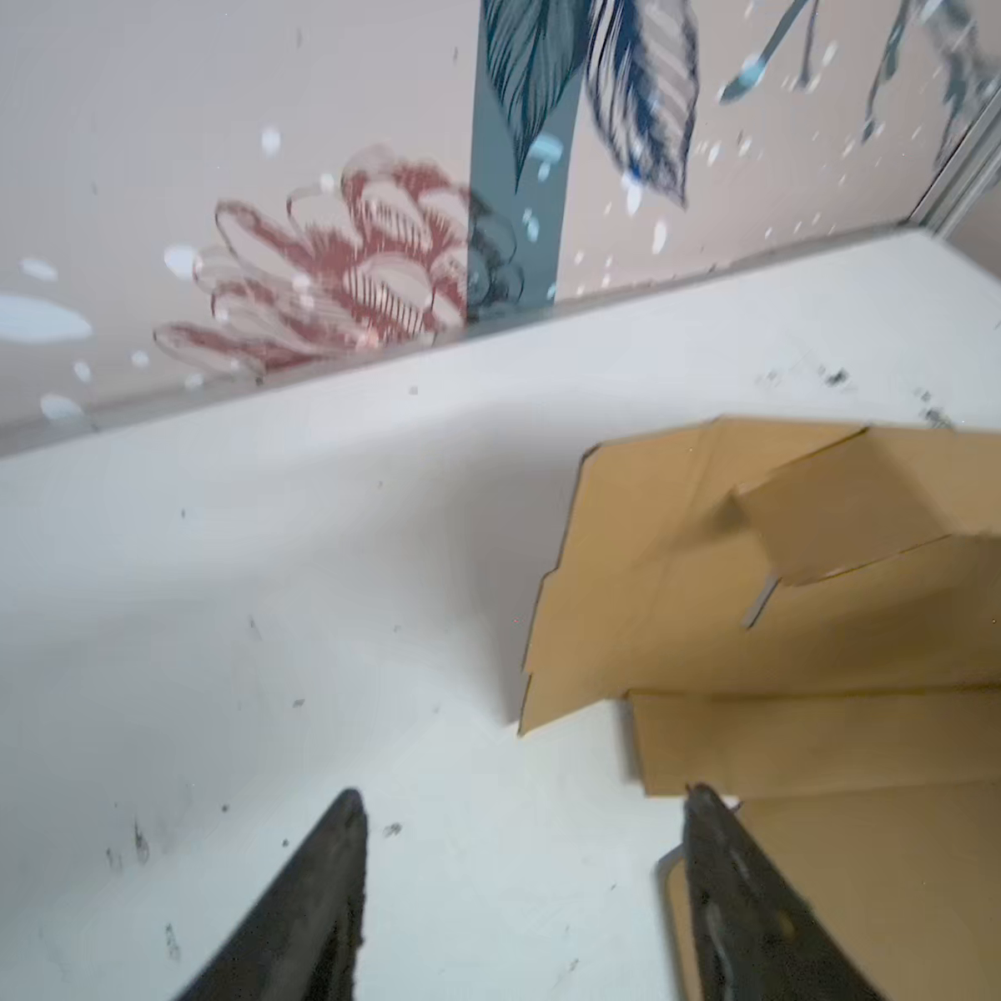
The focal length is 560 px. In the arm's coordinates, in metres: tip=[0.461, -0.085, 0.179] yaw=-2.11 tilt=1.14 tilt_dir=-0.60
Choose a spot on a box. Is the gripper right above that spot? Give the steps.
Box: pixel (883, 623)
Where the gripper would land: (453, 905)
Error right in the picture ≈ 0.194 m
Error up in the picture ≈ 0.100 m
Picture right, in the arm's axes = (cos(yaw), sin(yaw)) = (cos(-2.11), sin(-2.11)) = (-0.513, -0.858)
Picture up, in the arm's axes = (-sin(yaw), cos(yaw)) = (0.858, -0.513)
Move = error right × picture right + error up × picture up = 0.194 × (-0.513, -0.858) + 0.100 × (0.858, -0.513) = (-0.014, -0.218) m
Goal = tip + move = (0.461, -0.085) + (-0.014, -0.218) = (0.447, -0.303) m
Distance to move = √((-0.014)² + (-0.218)²) = 0.218 m
Lined up (within 0.02 m)? 0.218 ≥ 0.02, so no
